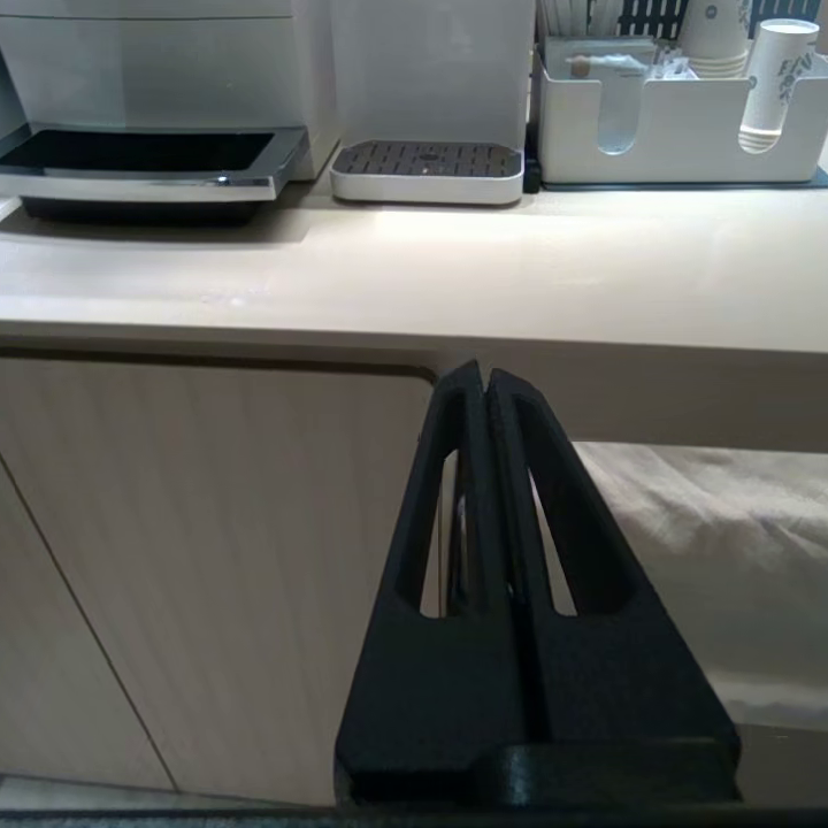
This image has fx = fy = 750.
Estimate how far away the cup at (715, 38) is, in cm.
71.7
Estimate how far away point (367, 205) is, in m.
0.737
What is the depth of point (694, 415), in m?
0.584
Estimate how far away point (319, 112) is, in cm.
74.2
